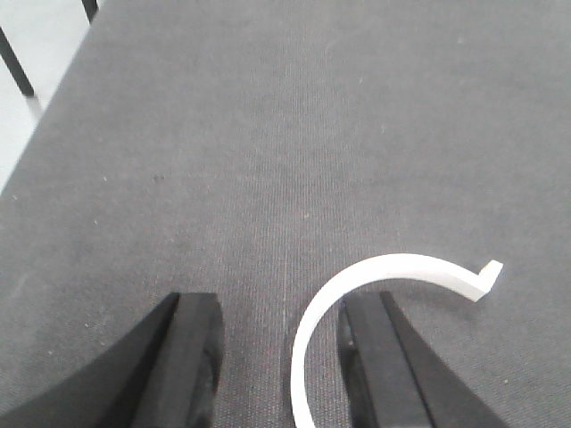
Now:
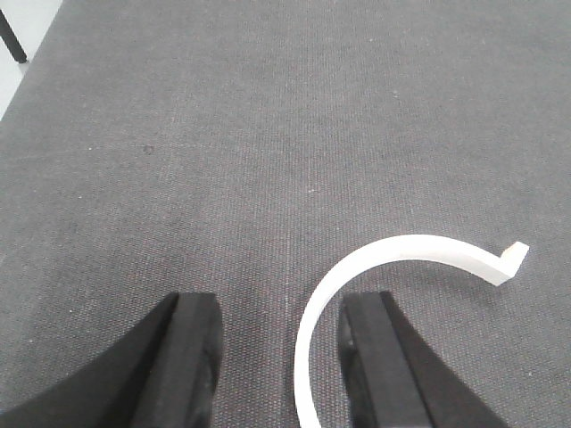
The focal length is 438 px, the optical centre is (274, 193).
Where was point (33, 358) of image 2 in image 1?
[52, 367]
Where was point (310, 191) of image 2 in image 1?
[306, 216]
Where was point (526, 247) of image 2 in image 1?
[500, 264]
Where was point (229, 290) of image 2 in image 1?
[232, 305]
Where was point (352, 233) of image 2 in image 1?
[344, 254]
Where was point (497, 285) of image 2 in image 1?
[475, 301]
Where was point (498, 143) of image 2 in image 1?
[476, 172]
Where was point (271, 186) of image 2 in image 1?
[270, 212]
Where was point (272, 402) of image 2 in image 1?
[271, 407]
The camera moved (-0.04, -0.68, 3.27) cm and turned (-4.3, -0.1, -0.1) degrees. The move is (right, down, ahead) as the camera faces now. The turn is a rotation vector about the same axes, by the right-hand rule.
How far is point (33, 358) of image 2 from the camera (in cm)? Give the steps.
Same point in image 1: (52, 367)
Lens distortion: small
With the camera's turn undone = (52, 367) rotated by (4.3, 0.1, 0.1) degrees = (58, 329)
Parallax in y = 329 - 358 = -29 px
Pixels from centre = 329 - 193 = 136 px
Depth = (focal length × move down - pixels from centre × move ahead) / parallax = (438 × (-0.68) - 136 × 3.27) / (-29) = (-297.84 - 444.72) / (-29) = -742.56 / (-29) = 25.6 cm
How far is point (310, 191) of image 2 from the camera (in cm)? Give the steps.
Same point in image 1: (306, 216)
Lens distortion: small
With the camera's turn undone = (306, 216) rotated by (4.3, 0.1, 0.1) degrees = (307, 183)
Parallax in y = 183 - 191 = -8 px, too small to triangulate
Estimated depth ≈ 33.0 cm
